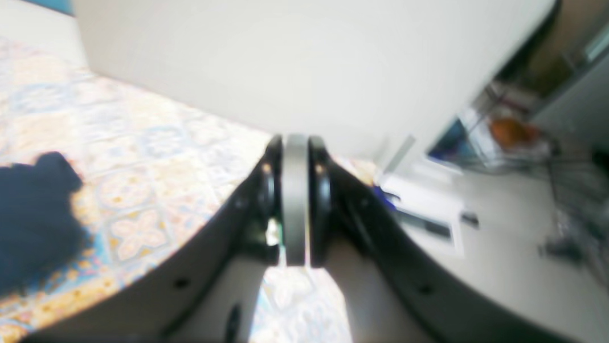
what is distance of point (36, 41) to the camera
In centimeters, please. 67 centimeters
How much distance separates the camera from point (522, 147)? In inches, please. 40 inches
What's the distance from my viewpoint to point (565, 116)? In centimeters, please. 70 centimeters
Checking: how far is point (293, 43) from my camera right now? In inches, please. 20 inches
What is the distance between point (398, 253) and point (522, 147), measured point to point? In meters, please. 1.16 meters
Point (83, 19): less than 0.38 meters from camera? no
